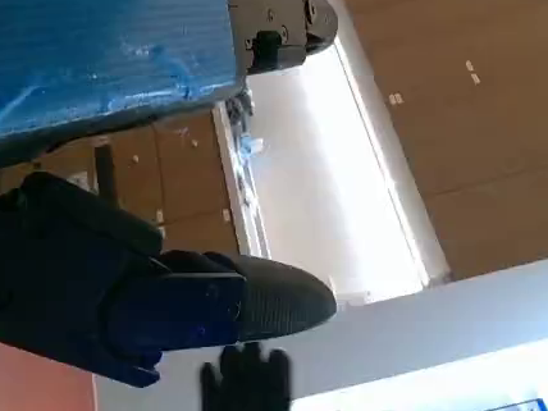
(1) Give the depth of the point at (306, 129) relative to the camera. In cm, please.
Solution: roughly 253.3 cm
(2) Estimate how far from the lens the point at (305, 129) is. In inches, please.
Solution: roughly 99.8 in
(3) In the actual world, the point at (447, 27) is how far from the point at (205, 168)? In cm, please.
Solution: roughly 126.3 cm
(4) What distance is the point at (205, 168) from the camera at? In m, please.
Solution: roughly 2.098 m
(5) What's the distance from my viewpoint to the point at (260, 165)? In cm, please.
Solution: roughly 247.5 cm
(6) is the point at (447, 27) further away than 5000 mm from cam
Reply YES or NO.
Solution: NO
